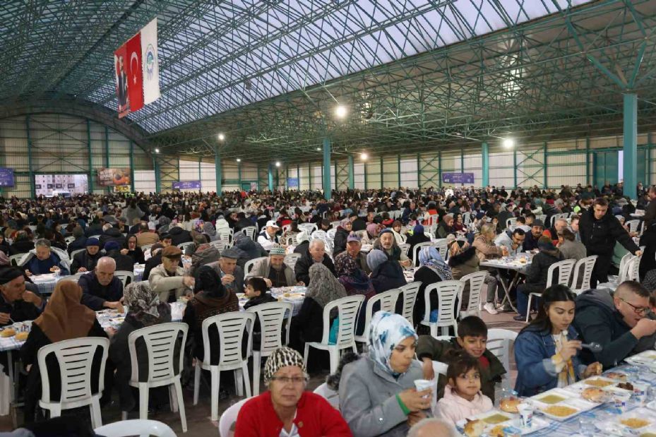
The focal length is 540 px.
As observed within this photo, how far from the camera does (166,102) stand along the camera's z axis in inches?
1444

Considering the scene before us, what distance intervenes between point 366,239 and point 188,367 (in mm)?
5748

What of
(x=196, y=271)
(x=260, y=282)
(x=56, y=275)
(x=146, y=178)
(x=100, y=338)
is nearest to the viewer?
(x=100, y=338)

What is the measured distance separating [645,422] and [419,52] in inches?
699

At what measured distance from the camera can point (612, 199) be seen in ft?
52.0

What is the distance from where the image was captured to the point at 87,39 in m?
25.5

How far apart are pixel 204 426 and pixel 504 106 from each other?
2377cm

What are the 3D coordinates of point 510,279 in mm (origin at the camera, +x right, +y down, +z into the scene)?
(2886, 970, 8477)

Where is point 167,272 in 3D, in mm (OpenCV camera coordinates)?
(-1827, 609, 6094)

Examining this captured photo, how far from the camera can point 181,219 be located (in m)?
14.2

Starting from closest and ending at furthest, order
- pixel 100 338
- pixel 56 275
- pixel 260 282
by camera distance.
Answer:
pixel 100 338 → pixel 260 282 → pixel 56 275

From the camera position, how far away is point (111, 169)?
41844 mm

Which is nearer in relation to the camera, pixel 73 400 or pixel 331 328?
pixel 73 400

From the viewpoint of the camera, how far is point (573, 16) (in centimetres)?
1472

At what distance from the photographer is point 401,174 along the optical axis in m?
43.2

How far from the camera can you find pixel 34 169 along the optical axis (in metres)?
39.8

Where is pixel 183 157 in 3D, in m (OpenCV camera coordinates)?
(-12.85, -5.39, 47.69)

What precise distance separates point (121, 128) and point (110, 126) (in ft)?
2.76

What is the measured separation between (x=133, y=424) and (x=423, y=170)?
40269mm

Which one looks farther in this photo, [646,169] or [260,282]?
[646,169]

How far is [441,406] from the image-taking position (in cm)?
295

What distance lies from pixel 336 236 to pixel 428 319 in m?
4.17

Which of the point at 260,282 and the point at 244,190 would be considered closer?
the point at 260,282
